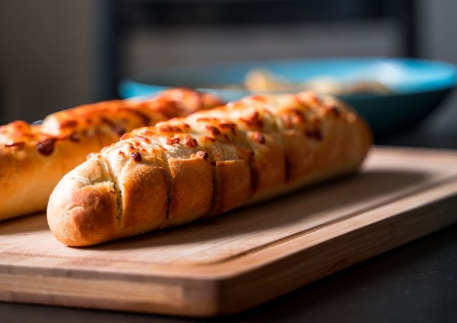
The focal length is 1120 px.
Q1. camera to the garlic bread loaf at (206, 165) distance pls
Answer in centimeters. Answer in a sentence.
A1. The garlic bread loaf at (206, 165) sits 67.2 centimeters from the camera.

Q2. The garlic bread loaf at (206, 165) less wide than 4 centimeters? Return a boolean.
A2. False

